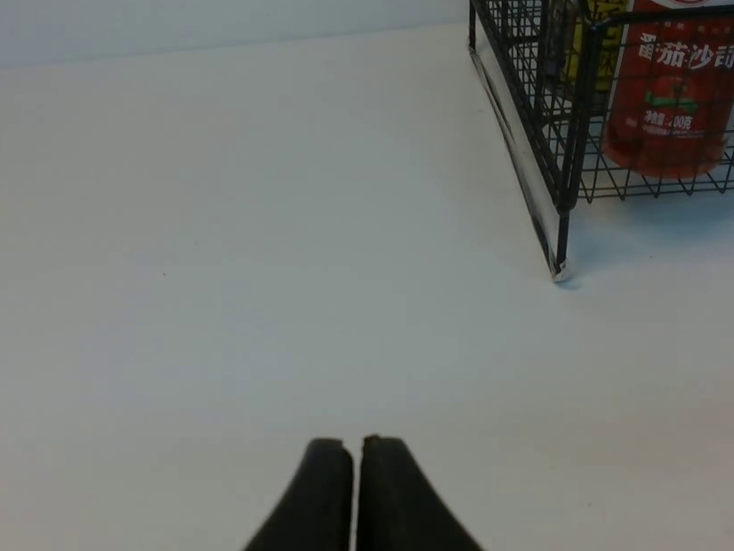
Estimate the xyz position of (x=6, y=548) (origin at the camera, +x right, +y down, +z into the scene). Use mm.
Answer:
(-119, 90, 260)

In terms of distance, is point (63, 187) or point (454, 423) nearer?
point (454, 423)

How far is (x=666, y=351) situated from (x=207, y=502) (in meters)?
0.182

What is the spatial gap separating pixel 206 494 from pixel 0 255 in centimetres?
18.3

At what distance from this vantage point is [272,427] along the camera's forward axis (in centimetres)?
29.5

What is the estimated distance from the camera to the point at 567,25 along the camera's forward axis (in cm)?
32.6

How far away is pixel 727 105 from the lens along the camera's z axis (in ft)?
1.022

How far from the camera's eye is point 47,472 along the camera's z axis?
0.928 ft

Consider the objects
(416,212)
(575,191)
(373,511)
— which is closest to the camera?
(373,511)

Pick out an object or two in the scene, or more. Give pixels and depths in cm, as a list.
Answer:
- red bottle (682, 84): 30.2 cm
- rack (567, 172): 31.4 cm

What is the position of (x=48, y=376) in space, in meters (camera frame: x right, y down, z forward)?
(-0.128, 0.041, 0.319)

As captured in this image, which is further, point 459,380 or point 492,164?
point 492,164

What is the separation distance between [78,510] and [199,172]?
21.0 cm

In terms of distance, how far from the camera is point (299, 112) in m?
0.474

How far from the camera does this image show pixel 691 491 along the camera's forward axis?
10.54 inches

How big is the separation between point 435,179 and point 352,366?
136 millimetres

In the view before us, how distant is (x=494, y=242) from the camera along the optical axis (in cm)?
37.3

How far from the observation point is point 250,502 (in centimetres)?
27.0
